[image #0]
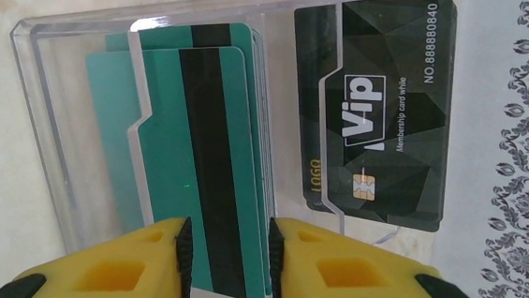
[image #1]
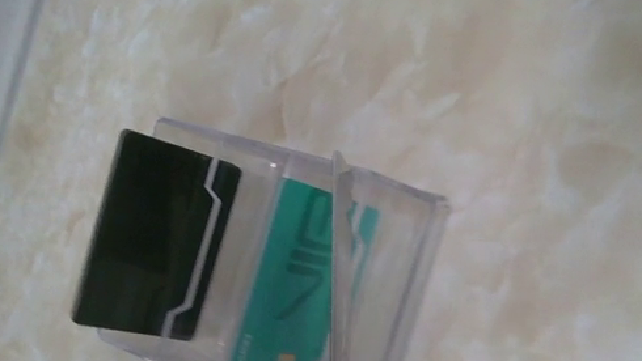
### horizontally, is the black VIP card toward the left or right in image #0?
Right

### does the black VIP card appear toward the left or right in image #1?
Left

